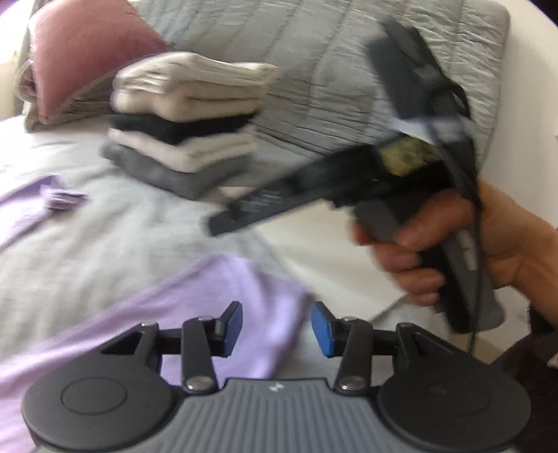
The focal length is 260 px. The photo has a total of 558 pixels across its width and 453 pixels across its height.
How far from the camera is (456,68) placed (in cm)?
36.3

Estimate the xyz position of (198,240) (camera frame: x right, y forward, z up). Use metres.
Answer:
(-0.076, 0.246, 0.004)

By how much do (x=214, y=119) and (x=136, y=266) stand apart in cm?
22.2

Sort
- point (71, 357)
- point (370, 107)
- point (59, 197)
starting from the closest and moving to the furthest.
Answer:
point (71, 357) → point (59, 197) → point (370, 107)

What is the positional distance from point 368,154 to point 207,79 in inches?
9.51

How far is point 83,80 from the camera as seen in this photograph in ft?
1.480

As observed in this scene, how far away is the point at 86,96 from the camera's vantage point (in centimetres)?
58.9

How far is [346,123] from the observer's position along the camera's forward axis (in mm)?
513

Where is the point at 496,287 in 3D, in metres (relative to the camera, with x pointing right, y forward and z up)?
(0.145, 0.125, -0.028)

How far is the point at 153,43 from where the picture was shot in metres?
0.502

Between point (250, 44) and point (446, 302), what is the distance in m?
0.736

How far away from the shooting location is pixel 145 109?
0.891 feet

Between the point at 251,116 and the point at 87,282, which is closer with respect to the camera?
the point at 87,282

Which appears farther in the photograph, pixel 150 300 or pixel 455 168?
pixel 150 300

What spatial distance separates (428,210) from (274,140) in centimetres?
51.4

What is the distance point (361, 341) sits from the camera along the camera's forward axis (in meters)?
0.082

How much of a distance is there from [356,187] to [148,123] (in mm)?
284

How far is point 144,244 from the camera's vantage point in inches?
9.00

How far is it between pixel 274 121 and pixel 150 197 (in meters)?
0.397

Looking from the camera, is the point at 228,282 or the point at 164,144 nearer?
the point at 228,282

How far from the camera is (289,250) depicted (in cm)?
25.8

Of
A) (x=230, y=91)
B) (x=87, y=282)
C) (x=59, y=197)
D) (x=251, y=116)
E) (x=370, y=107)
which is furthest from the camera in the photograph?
(x=370, y=107)

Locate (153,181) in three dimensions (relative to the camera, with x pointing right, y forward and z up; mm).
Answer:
(-170, 327, 89)
